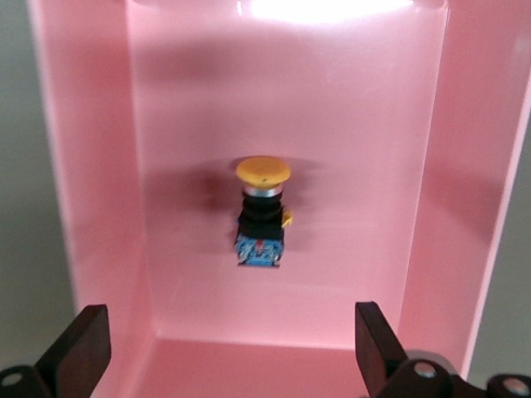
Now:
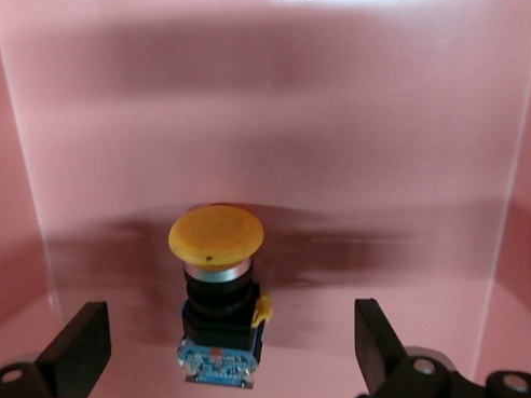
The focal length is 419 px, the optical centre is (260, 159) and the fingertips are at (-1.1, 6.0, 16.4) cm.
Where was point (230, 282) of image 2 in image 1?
[271, 198]
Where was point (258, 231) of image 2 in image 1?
[288, 168]
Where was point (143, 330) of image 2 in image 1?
[205, 239]
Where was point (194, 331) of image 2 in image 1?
[247, 230]
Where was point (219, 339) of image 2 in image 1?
[262, 234]
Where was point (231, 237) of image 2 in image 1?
[275, 170]
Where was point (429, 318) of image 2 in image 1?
[382, 228]
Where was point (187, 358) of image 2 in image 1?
[241, 248]
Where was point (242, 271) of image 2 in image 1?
[278, 191]
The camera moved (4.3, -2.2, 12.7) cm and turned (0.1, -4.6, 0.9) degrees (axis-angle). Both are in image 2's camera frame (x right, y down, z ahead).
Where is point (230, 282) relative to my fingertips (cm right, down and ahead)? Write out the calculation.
Same point in image 1: (271, 198)
Lens distortion: small
Without the rotation = (271, 198) rotated by (-0.1, 4.6, -0.9) degrees = (305, 199)
Disparity in y = 199 - 282 = -83 px
Pixels from centre = 199 - 159 = 40 px
Depth = (focal length * move down - pixels from centre * move ahead) / disparity = (419 * (-2.2) - 40 * 12.7) / (-83) = (-921.8 - 508) / (-83) = -1429.8 / (-83) = 17.2 cm
Right of the camera = (x - centre x) * depth / focal length = (230 - 260) * 17.2 / 419 = -1.2 cm
Down from the camera = (y - centre y) * depth / focal length = (282 - 159) * 17.2 / 419 = 5.0 cm
Offset = (right, down, depth) - fingertips = (-1.2, 5.0, 17.2) - (-1.1, 6.0, 16.4) = (-0.1, -1.0, 0.8) cm
Would the fingertips close on that exact spot? maybe
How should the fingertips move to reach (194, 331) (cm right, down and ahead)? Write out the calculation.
Same point in image 1: (247, 230)
Lens distortion: small
Without the rotation = (247, 230) rotated by (-0.1, 4.6, -0.9) degrees = (282, 231)
Disparity in y = 231 - 331 = -100 px
Pixels from centre = 231 - 159 = 72 px
Depth = (focal length * move down - pixels from centre * move ahead) / disparity = (419 * (-2.2) - 72 * 12.7) / (-100) = (-921.8 - 914.4) / (-100) = -1836.2 / (-100) = 18.4 cm
Right of the camera = (x - centre x) * depth / focal length = (194 - 260) * 18.4 / 419 = -2.9 cm
Down from the camera = (y - centre y) * depth / focal length = (331 - 159) * 18.4 / 419 = 7.6 cm
Offset = (right, down, depth) - fingertips = (-2.9, 7.6, 18.4) - (-1.1, 6.0, 16.4) = (-1.8, 1.6, 2.0) cm
Would the fingertips close on that exact spot? no
